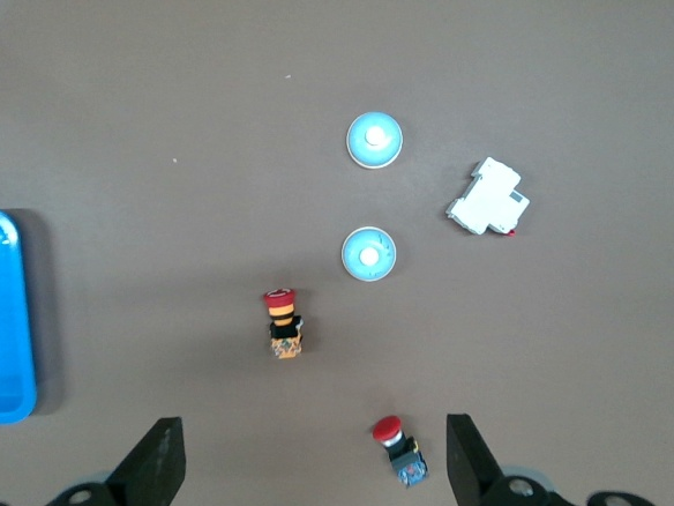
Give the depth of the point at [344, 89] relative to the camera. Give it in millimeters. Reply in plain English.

The camera is 518 millimeters from the point at [344, 89].

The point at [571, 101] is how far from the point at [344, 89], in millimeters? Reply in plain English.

It comes to 259 millimeters.

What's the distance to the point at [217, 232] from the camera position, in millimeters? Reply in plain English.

Somewhere near 541 millimeters.

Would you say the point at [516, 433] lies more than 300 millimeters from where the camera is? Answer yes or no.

Yes

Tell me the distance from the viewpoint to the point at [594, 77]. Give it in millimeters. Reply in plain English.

It's about 498 millimeters away.

